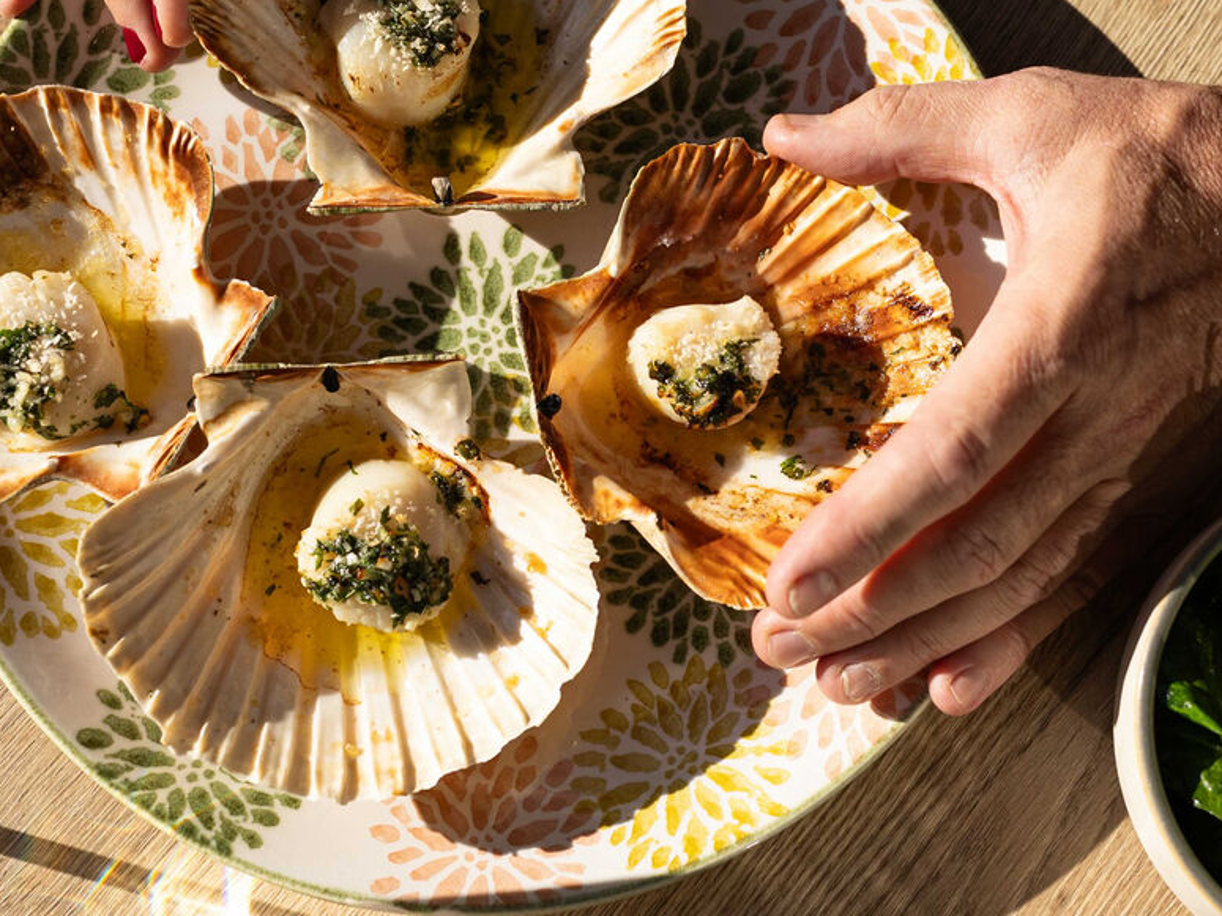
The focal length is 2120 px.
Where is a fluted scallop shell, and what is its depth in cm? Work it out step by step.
Pixel: (287, 648)
Edges: (79, 549), (590, 639)
Apparent size = sqrt((590 - 79)^2 + (639 - 549)^2) = 519 px
Physical size: about 12.5 cm
Depth = focal length * physical size / apparent size = 2120 * 12.5 / 519 = 51.1 cm
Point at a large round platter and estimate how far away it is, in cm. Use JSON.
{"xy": [453, 287], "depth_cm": 52.5}
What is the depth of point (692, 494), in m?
0.525
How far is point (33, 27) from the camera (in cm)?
52.1
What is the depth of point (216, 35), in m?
0.516
